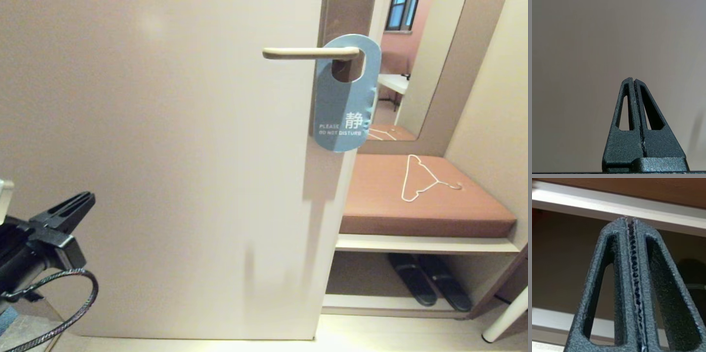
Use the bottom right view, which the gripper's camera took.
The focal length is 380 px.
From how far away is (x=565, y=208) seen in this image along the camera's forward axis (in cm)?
64.9

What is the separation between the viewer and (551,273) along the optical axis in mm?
1018

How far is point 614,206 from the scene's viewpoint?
0.661 metres

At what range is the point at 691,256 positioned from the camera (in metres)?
1.141

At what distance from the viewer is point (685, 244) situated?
1178mm

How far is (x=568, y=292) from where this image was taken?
987 millimetres

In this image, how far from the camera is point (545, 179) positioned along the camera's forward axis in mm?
673

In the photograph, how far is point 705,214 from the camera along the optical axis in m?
0.682
